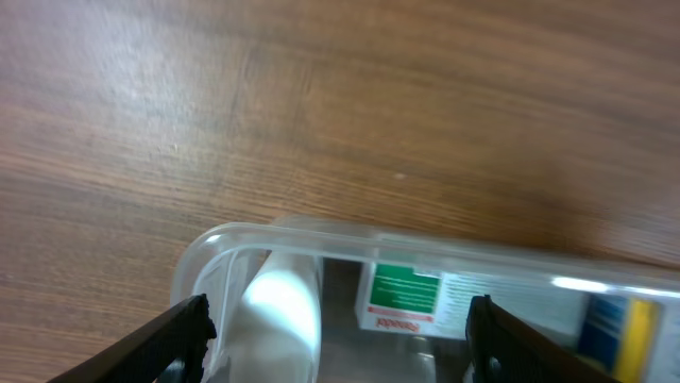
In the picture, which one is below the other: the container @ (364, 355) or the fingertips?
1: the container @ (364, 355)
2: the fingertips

1

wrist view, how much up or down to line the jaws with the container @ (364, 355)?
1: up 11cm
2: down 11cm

2

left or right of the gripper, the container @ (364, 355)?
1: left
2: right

2

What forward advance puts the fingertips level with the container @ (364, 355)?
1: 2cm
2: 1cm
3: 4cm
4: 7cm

4

